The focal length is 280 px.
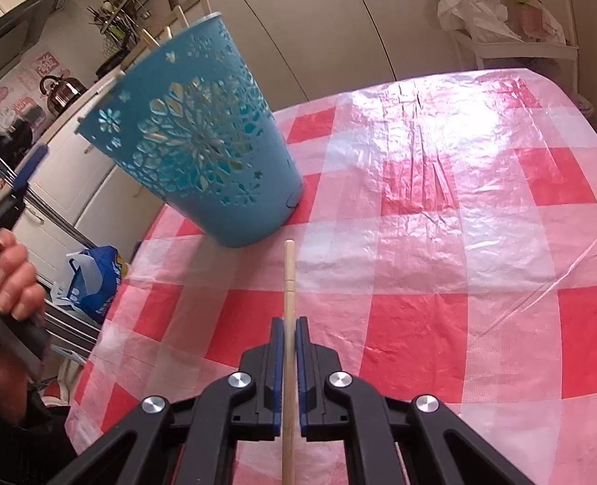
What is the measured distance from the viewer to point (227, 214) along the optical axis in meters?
0.192

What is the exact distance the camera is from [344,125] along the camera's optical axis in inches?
10.31

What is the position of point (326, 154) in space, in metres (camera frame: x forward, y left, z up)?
(0.247, -0.026, 0.082)

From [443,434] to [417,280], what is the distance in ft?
0.329

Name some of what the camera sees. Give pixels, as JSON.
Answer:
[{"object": "plastic bags", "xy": [508, 7]}]

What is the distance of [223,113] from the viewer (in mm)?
142

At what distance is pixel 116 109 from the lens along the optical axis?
109 mm

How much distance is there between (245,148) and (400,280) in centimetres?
12.1

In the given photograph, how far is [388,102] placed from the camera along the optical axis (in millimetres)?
253

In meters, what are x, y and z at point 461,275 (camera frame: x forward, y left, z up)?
(0.130, -0.088, -0.016)

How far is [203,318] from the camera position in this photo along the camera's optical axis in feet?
0.651

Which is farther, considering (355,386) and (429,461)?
(355,386)

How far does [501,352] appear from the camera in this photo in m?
0.097

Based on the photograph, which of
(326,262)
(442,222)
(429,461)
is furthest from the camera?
(326,262)

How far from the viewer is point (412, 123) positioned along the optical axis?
0.217 metres

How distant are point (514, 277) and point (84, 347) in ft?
2.418

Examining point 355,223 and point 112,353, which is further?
point 112,353

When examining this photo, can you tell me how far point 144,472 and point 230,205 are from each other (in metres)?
0.166
